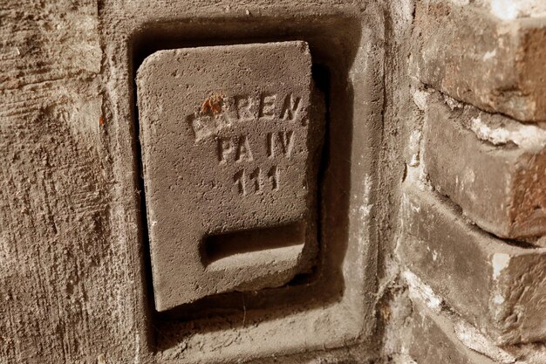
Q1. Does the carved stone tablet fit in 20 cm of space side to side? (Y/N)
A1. Y

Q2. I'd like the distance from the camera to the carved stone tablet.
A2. about 65.9 cm

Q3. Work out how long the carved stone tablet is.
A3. about 19.5 cm

